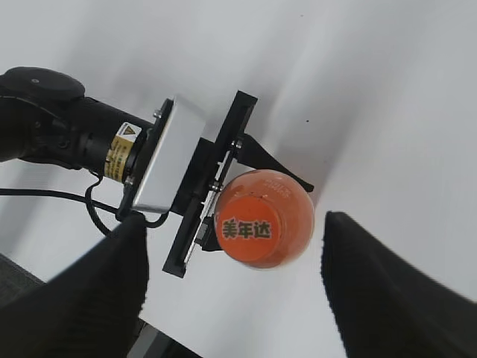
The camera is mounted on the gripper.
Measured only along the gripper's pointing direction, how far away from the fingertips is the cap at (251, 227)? 1.4 in
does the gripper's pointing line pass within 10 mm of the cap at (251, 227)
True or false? False
